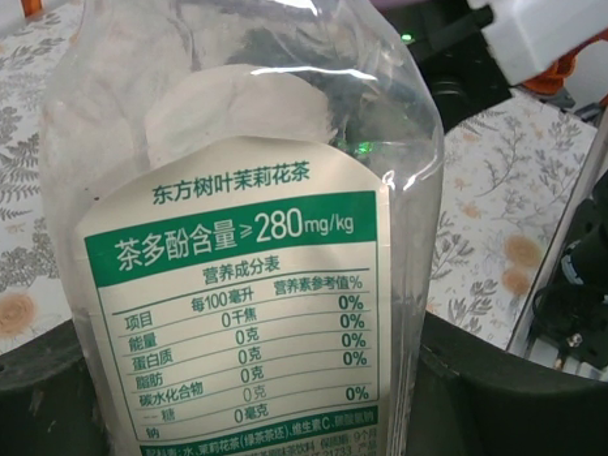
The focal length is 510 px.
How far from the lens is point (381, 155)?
0.072m

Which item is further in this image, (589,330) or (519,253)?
(519,253)

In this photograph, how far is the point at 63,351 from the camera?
0.084m

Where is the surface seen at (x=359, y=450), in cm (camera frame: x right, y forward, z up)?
(0.9, 8.5, -3.6)

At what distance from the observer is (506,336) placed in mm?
500

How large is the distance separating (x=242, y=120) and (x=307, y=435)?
50mm

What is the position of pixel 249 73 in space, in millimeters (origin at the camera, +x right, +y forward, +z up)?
(-7, 67, 21)

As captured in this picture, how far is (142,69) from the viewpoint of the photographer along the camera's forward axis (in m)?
0.067

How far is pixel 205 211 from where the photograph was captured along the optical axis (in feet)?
0.218

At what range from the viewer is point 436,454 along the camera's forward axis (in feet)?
0.261

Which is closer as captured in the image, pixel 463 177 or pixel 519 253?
pixel 519 253

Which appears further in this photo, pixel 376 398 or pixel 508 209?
pixel 508 209

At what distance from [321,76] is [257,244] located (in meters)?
0.025

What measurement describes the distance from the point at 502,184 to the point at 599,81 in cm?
25.7

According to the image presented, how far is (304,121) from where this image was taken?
6.8cm

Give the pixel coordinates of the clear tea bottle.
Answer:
(240, 224)

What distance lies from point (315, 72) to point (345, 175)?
0.58 inches

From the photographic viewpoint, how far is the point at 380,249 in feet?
0.244
